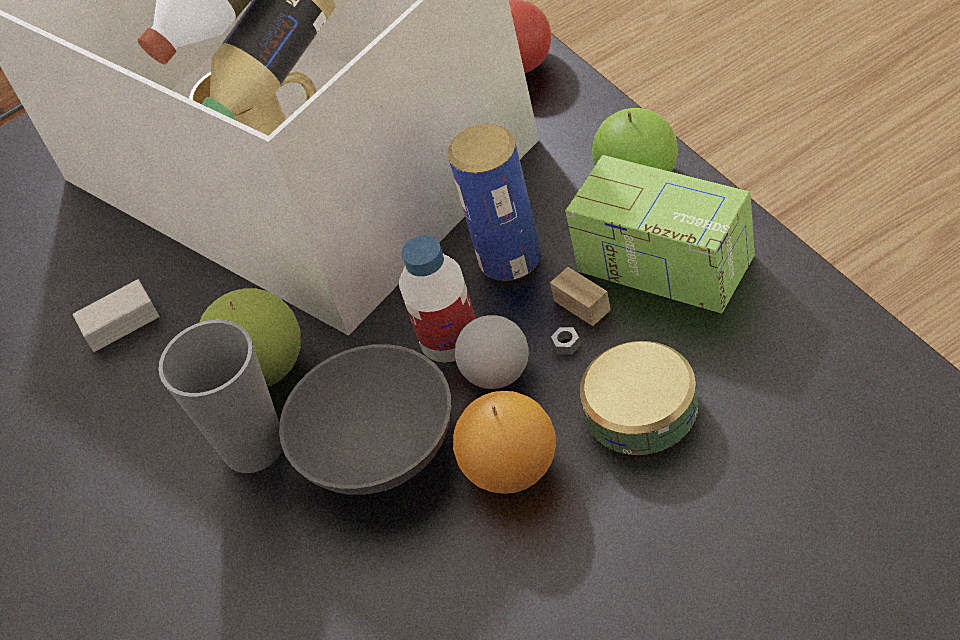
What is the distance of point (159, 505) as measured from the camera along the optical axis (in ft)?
3.657

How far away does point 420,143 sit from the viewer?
116.2 centimetres

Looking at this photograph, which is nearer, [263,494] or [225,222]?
[263,494]

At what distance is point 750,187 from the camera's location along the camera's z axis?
243.0 centimetres

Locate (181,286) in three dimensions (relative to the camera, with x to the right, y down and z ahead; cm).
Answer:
(-26.1, -2.9, 126.3)

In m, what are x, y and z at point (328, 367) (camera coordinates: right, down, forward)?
(-0.117, 0.037, 1.119)

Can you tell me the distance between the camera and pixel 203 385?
1101 mm

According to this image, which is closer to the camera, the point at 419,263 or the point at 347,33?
the point at 419,263

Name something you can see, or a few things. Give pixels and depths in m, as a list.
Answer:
- bowl [366, 419]: 1.124 m
- bottle [434, 297]: 1.094 m

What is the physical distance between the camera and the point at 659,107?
2.597 meters

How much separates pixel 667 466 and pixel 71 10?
68.8 centimetres

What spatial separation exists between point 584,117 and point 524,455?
40.5 cm

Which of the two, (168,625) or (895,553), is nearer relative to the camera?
(895,553)

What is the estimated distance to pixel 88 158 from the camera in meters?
1.300

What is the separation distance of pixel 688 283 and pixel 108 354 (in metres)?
0.492

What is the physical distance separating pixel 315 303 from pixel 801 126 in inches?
59.71

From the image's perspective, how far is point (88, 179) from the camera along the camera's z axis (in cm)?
134.1

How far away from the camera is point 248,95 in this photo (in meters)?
1.224
